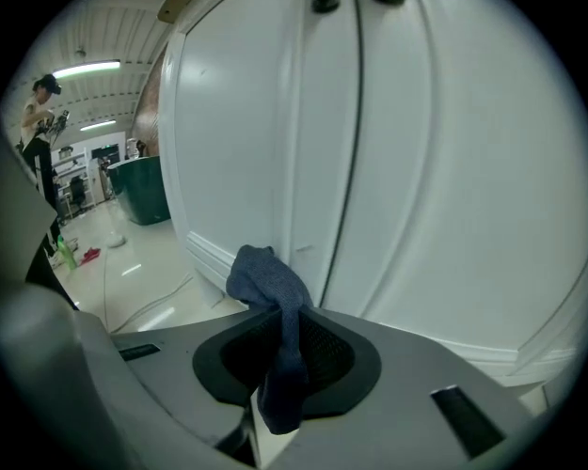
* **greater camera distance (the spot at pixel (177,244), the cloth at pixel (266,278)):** The spot at pixel (177,244).
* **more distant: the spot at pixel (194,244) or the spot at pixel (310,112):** The spot at pixel (194,244).
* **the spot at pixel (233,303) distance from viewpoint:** 40.4 centimetres.
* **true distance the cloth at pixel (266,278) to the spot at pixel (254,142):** 11.6 centimetres.
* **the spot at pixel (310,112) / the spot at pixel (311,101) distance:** 0.8 centimetres.
